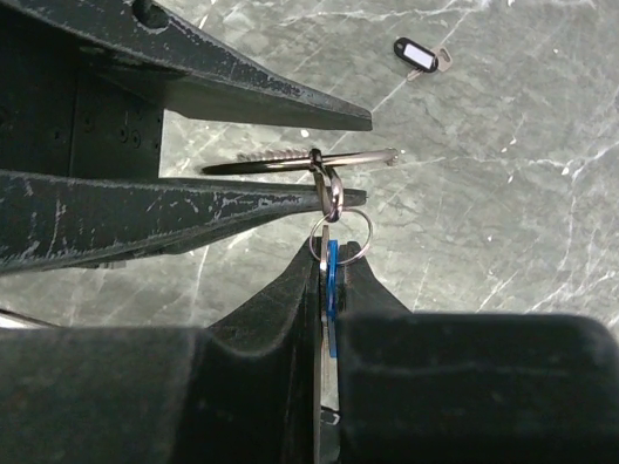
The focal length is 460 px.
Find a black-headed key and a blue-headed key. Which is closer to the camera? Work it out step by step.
Black-headed key: at (415, 54), depth: about 44.4 cm
Blue-headed key: at (332, 267), depth: about 11.9 cm
Compare the depths: 11.9 < 44.4
Answer: blue-headed key
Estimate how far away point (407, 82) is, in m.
0.447
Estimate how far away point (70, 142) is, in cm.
12.1
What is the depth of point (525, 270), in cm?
50.0
